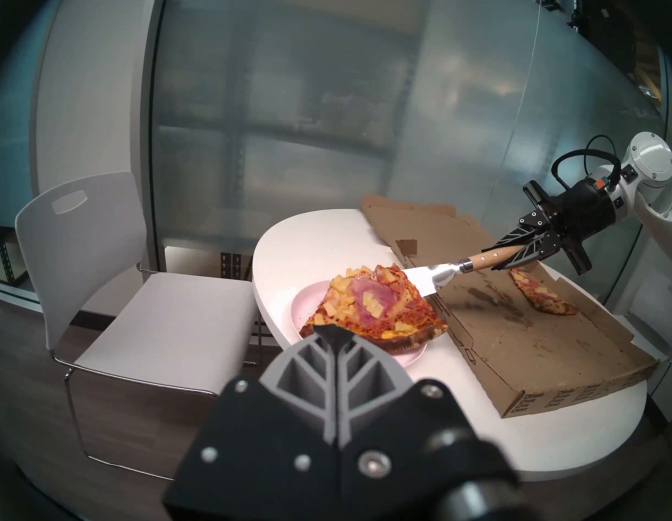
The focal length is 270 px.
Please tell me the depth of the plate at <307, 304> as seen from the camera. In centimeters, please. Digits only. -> 38.7
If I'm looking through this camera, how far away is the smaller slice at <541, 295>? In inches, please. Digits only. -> 21.0
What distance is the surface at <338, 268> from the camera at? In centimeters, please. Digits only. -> 51.4
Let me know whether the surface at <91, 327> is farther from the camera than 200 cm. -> no
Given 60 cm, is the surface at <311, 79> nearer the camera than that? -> no
